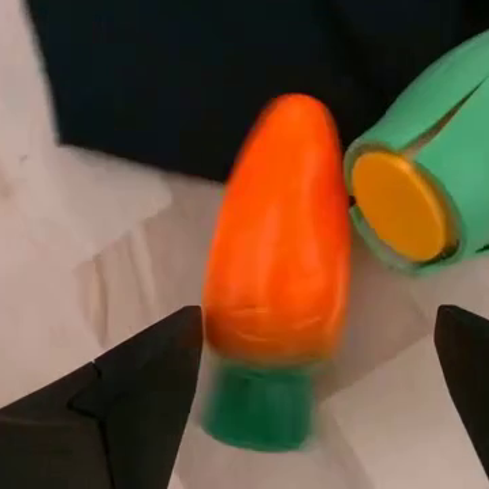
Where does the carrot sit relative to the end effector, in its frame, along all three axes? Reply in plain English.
Should be 0.5 inches left, 0.6 inches up and 0.0 inches back.
